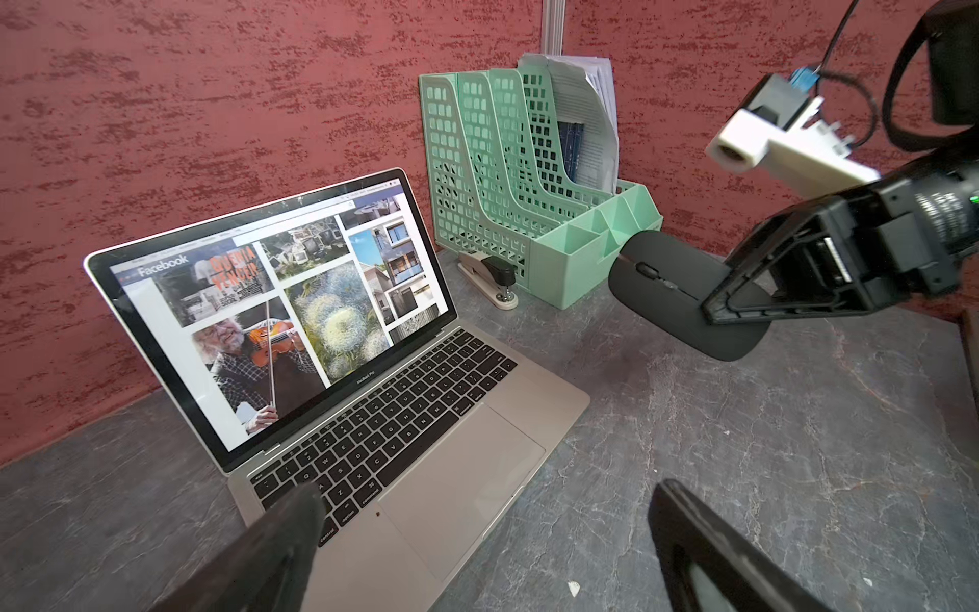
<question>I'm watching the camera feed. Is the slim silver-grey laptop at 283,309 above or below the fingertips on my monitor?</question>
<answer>above</answer>
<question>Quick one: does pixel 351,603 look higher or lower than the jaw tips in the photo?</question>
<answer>lower</answer>
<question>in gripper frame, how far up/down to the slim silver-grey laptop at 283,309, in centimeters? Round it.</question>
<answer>down: 8 cm</answer>
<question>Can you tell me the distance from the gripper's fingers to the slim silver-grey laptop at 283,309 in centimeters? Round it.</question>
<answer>roughly 34 cm</answer>
